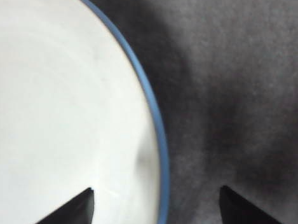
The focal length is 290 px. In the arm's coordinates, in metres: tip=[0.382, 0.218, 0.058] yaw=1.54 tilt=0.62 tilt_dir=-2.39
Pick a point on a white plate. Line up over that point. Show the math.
White plate: at (37, 117)
Where the gripper would land: (164, 194)
Gap right in the picture ≈ -0.079 m
Gap up in the picture ≈ 0.037 m
Picture right, in the arm's axes = (cos(yaw), sin(yaw)) = (cos(1.54), sin(1.54)) = (0.031, 1.000)
Picture up, in the arm's axes = (-sin(yaw), cos(yaw)) = (-1.000, 0.031)
Move = gap right × picture right + gap up × picture up = -0.079 × (0.031, 1.000) + 0.037 × (-1.000, 0.031) = (-0.039, -0.078) m
Goal = tip + move = (0.382, 0.218) + (-0.039, -0.078) = (0.343, 0.140) m
Length of the move = √((-0.039)² + (-0.078)²) = 0.087 m
Lined up to begin with (within 0.02 m)? 0.087 ≥ 0.02, so no
